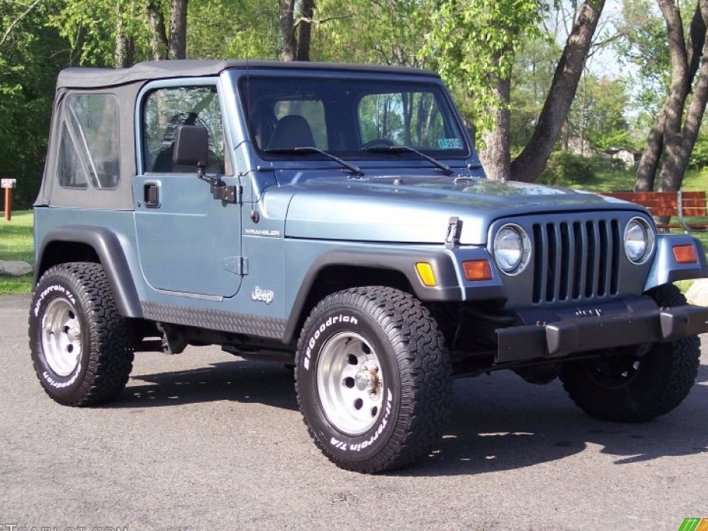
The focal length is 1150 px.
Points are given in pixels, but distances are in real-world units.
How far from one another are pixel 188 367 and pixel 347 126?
117 inches

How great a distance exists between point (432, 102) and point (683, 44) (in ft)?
57.7

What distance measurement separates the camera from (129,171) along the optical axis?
7252 millimetres

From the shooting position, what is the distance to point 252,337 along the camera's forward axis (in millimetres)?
6742

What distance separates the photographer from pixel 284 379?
8533mm

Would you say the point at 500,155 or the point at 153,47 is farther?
the point at 153,47

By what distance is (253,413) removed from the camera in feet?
23.9

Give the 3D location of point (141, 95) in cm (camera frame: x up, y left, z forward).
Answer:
(107, 133, 723)

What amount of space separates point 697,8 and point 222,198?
820 inches

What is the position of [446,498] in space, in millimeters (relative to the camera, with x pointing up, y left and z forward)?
(-1059, -419, 5237)

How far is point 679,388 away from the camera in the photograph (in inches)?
257

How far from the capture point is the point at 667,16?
2339cm

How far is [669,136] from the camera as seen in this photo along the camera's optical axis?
75.5 feet

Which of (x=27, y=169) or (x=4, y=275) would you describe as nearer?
(x=4, y=275)

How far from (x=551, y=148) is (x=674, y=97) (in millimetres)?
6460

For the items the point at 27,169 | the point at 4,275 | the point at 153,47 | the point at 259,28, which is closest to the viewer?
the point at 4,275

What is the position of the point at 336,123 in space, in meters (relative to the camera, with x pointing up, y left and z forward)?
(0.86, 0.11, 6.96)

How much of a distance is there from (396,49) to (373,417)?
5241cm

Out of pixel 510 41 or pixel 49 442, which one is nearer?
pixel 49 442

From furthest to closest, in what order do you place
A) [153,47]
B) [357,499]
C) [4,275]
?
[153,47] → [4,275] → [357,499]

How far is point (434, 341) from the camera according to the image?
5.45 metres

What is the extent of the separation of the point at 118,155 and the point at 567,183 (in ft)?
199

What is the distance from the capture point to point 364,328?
5587mm
